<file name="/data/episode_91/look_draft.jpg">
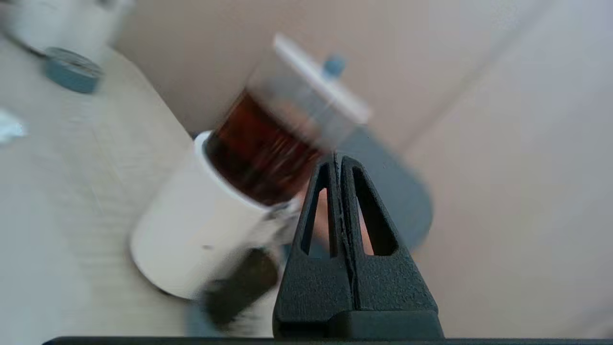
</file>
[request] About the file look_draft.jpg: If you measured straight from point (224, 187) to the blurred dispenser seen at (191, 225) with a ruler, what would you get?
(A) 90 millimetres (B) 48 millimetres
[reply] A
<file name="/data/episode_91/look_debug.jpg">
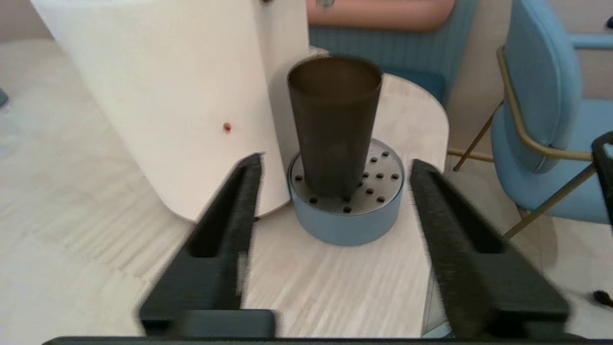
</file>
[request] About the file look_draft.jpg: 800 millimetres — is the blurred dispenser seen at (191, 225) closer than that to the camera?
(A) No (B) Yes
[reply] B
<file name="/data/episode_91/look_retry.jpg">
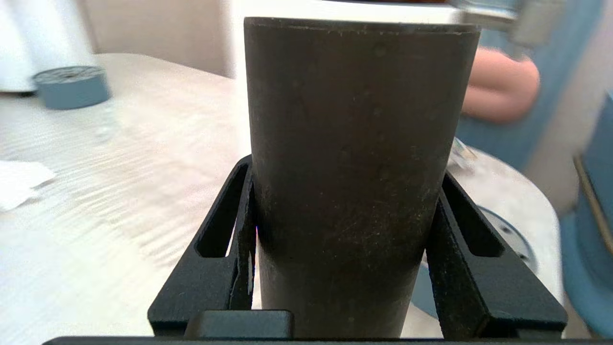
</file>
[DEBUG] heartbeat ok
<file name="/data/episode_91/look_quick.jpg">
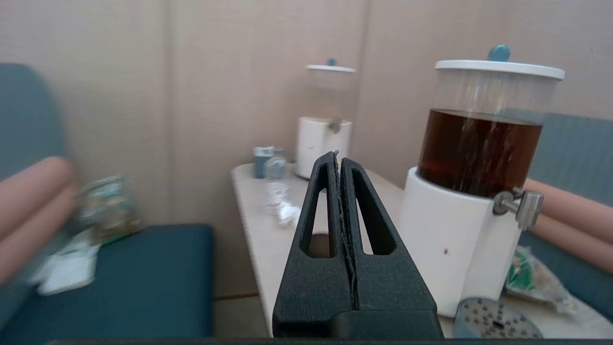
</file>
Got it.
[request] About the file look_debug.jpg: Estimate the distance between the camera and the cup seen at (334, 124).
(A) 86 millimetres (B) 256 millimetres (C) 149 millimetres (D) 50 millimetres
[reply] B
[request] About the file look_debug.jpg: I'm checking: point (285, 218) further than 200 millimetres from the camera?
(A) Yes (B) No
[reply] A
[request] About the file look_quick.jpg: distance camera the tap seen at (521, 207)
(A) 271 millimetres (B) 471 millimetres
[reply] B
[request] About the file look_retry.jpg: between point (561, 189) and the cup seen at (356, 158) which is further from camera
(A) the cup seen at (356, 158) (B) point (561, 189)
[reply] B
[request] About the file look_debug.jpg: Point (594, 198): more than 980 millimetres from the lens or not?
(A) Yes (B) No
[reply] B
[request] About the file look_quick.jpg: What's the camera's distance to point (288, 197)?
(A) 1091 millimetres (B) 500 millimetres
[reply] A
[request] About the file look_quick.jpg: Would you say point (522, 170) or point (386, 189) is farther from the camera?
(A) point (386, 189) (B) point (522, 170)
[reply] A
